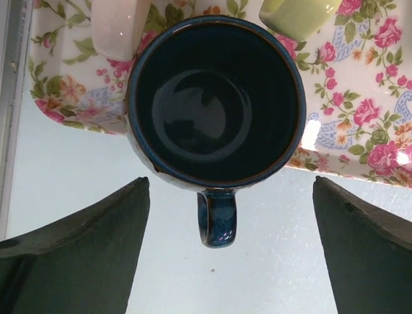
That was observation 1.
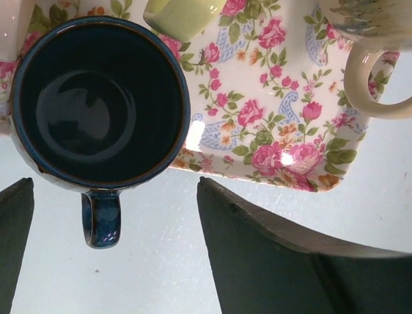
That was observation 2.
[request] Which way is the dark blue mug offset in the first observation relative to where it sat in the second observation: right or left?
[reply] Right
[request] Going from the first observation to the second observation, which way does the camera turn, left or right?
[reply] Right
